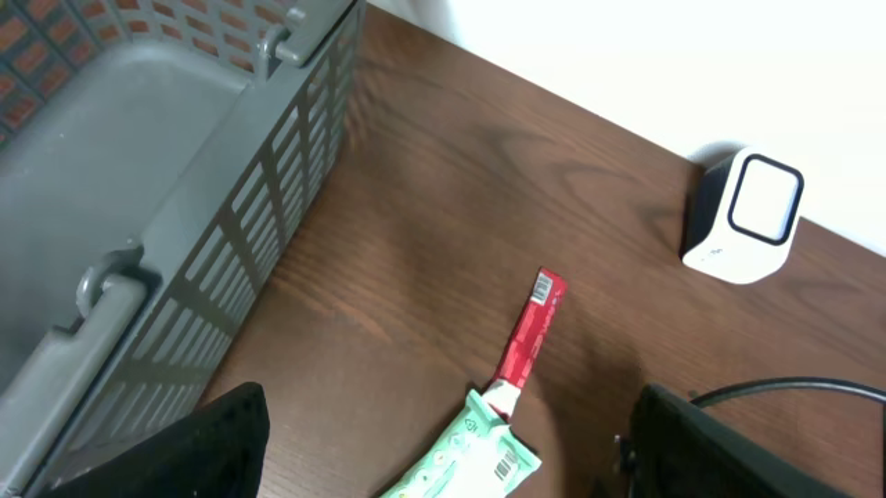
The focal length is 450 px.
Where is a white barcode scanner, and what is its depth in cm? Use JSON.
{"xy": [745, 205], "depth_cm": 45.6}
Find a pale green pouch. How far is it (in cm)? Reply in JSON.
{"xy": [475, 465], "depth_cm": 36.6}
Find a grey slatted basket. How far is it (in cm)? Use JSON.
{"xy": [180, 230], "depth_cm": 13.8}
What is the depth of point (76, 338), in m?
0.118
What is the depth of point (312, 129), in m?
0.277
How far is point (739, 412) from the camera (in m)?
0.458
